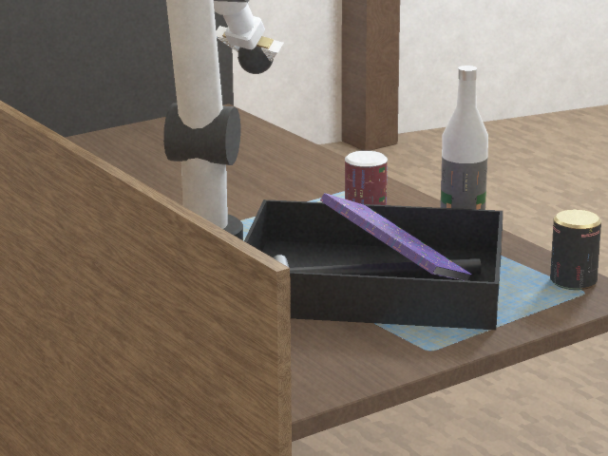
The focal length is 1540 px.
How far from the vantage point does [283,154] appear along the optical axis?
3.040 m

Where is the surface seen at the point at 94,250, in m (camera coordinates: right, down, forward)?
(-0.322, 0.034, 2.375)

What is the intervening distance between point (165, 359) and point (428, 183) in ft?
8.552

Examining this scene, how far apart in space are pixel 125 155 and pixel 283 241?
1.832 feet

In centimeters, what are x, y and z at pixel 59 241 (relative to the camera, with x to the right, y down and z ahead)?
(-39.3, 2.2, 248.2)

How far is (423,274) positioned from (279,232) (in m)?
0.283

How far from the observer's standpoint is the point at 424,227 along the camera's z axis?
8.420 ft

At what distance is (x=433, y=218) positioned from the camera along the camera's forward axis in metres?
2.558

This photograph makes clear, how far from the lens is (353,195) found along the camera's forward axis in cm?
268.2

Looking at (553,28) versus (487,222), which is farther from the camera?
(553,28)

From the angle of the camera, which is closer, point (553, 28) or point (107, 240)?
point (107, 240)

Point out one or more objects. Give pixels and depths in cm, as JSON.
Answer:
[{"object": "ball", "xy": [254, 60], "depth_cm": 281.5}, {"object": "book", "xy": [396, 237], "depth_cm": 236.9}]

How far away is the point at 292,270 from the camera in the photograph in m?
2.437

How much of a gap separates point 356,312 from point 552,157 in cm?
279.5

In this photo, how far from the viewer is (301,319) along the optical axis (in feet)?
7.654

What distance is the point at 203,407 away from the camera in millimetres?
2181

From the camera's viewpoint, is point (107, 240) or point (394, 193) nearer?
point (107, 240)

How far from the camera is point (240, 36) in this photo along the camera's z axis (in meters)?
2.759
